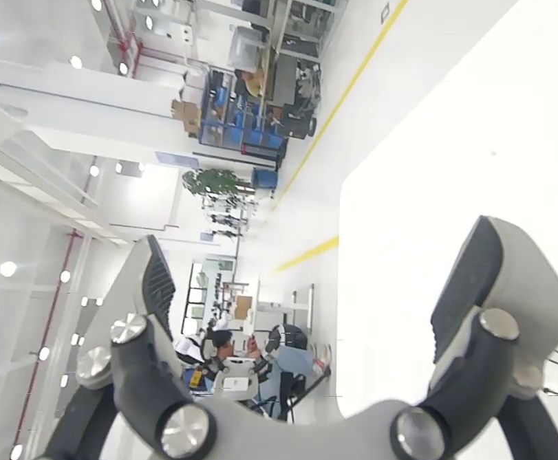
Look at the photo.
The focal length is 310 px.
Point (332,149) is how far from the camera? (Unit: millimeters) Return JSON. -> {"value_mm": 3139}
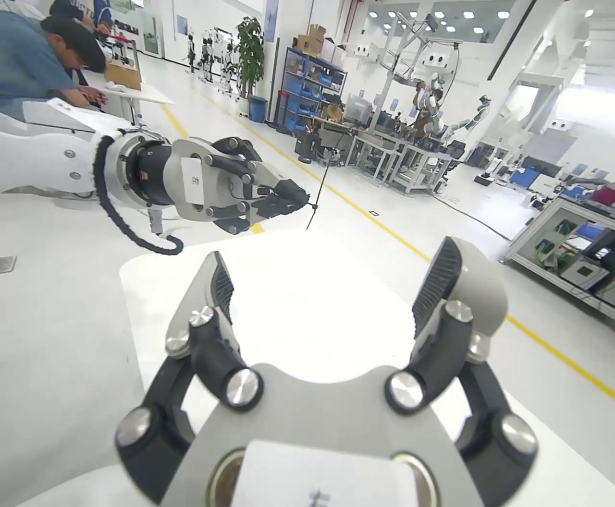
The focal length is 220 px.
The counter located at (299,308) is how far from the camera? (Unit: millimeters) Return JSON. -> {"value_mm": 532}
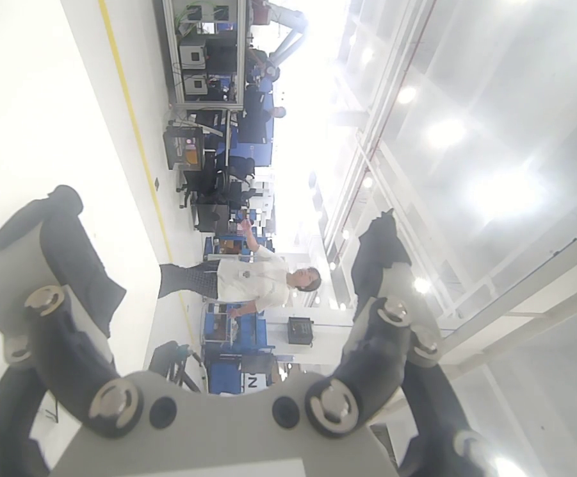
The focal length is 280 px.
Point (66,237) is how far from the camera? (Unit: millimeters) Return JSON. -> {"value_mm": 89}
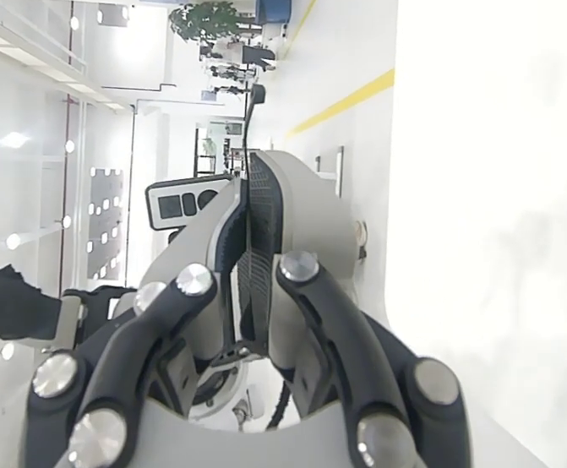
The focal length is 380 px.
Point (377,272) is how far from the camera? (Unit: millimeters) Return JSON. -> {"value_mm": 2383}
